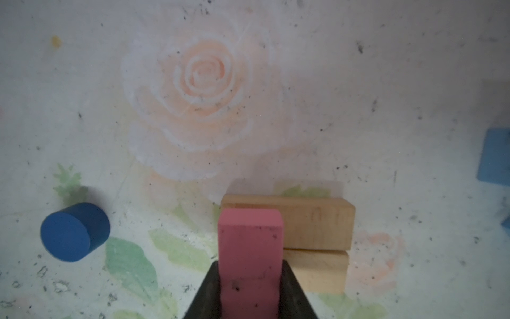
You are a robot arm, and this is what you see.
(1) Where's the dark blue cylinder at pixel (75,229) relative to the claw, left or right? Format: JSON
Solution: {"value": "left"}
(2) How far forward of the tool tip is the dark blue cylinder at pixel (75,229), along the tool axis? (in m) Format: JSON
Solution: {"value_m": 0.017}
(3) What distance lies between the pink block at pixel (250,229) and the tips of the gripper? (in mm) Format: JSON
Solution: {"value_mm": 32}
